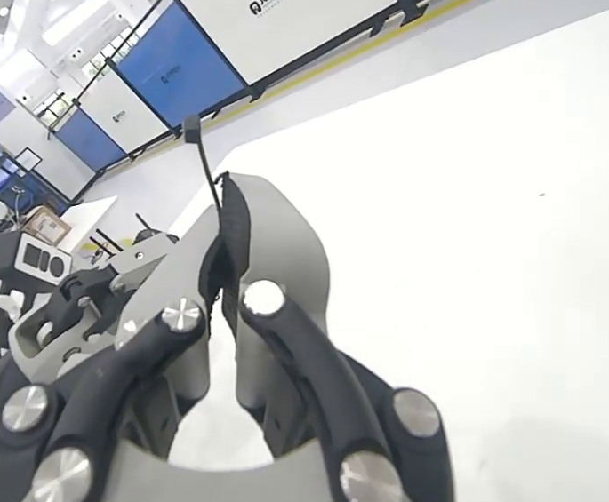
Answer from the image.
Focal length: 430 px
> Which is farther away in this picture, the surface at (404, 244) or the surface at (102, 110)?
The surface at (102, 110)
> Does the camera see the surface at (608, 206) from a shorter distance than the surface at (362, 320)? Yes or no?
Yes
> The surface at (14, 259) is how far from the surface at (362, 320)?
About 26.8 cm
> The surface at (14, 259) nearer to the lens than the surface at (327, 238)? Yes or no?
Yes
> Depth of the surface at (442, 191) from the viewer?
About 36.0 cm
